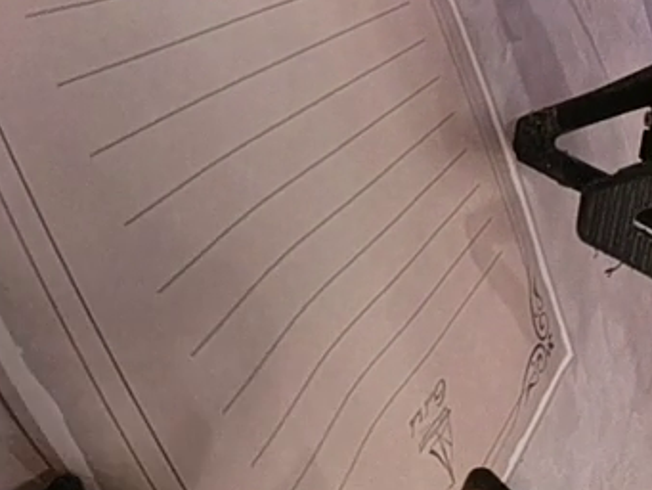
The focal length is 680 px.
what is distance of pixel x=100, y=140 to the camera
Approximately 0.108 m.
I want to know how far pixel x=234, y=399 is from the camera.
Approximately 0.124 m.
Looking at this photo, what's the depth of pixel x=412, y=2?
Approximately 0.188 m.
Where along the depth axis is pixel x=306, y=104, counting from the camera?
Approximately 0.148 m.
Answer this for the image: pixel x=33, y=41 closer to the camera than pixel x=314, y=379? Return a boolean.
True
